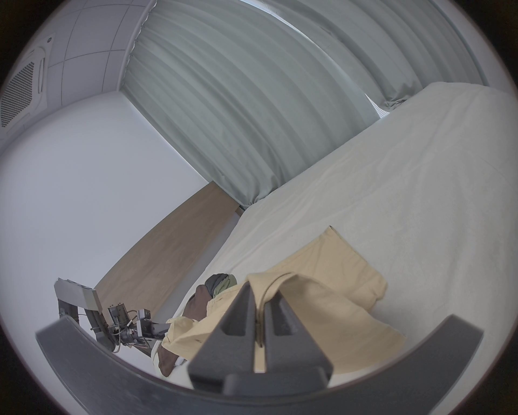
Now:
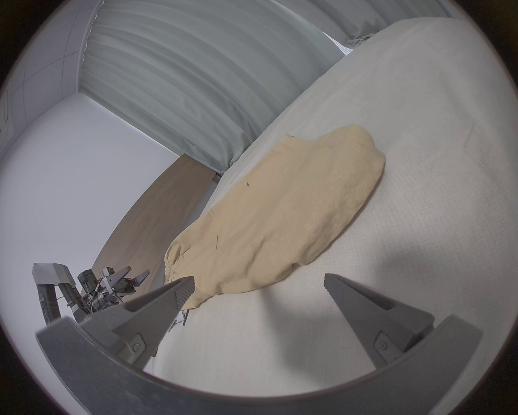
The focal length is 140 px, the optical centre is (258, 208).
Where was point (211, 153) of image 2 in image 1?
[239, 187]
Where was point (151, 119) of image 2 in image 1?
[187, 142]
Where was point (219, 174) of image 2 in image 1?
[243, 207]
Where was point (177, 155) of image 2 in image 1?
[206, 180]
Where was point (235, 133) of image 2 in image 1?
[266, 175]
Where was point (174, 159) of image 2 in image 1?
[203, 184]
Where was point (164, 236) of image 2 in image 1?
[182, 260]
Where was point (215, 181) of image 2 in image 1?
[238, 213]
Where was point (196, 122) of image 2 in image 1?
[230, 156]
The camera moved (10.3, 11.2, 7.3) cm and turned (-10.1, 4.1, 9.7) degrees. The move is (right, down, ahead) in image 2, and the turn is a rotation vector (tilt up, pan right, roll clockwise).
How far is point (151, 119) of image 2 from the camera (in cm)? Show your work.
Match in image 1: (187, 142)
Lens distortion: too large to triangulate
Depth ≈ 100.2 cm
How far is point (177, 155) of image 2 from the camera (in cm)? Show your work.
Match in image 1: (206, 180)
Lens distortion: too large to triangulate
Depth ≈ 126.1 cm
